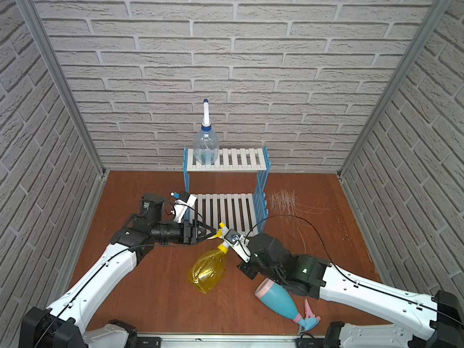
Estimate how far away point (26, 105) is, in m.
0.753
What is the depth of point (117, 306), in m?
0.842
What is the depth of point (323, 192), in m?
1.164
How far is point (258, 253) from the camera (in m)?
0.555
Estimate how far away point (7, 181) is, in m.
0.684
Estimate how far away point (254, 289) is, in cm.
85.6
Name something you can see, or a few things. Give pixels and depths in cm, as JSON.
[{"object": "clear spray bottle blue cap", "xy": [206, 146], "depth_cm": 88.8}, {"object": "pile of thin dry straws", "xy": [289, 210], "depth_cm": 109.4}]
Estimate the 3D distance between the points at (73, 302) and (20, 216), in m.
0.452
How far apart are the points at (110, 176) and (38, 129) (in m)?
0.431
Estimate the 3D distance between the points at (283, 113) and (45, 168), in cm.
90.0
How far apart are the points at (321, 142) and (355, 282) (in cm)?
80.6
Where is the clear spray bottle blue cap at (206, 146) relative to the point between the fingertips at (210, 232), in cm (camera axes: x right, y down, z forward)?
-1.5, -28.0, 15.0
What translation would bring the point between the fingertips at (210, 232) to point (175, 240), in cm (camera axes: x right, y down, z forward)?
-9.4, 1.4, -6.1
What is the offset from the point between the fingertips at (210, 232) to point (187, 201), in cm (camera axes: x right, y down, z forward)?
-6.4, -9.1, -2.9
